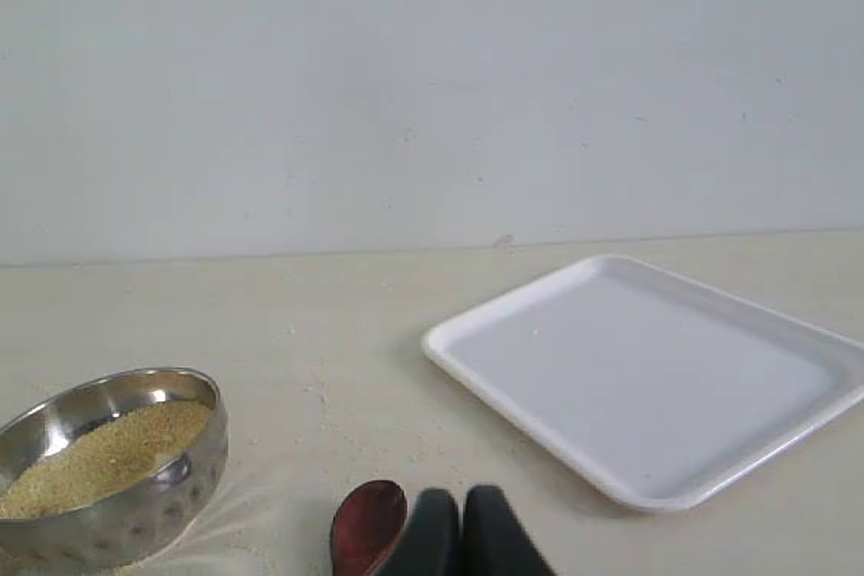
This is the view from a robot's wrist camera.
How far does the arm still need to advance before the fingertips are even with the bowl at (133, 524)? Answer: 22.7 cm
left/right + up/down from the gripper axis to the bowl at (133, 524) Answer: left: 16.2 cm / down: 14.9 cm
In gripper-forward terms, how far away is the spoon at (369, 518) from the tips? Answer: 24.5 cm
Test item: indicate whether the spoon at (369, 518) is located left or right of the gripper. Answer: left
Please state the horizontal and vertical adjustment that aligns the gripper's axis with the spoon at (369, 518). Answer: left: 4.7 cm / down: 15.8 cm
